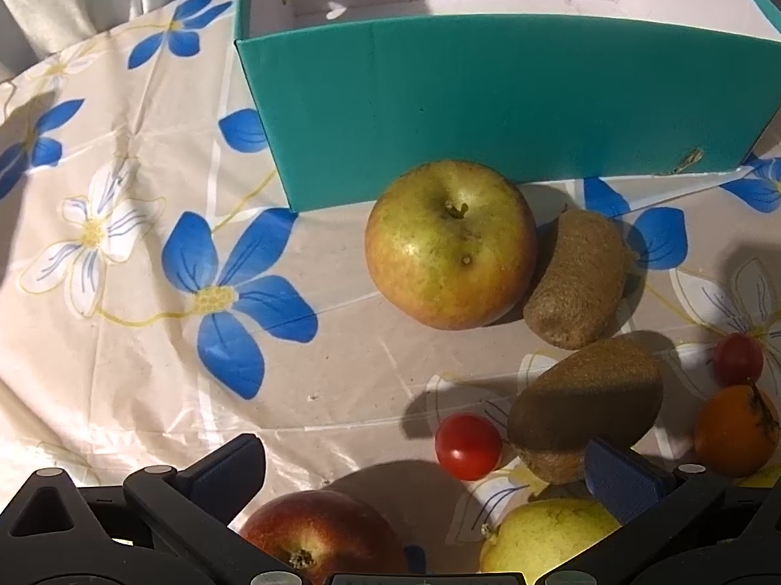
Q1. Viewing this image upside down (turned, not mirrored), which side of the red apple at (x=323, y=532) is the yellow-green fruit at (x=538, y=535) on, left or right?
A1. left

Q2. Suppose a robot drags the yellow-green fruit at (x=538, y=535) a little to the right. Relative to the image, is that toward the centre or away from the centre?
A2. away from the centre

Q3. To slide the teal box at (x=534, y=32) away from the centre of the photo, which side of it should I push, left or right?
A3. left

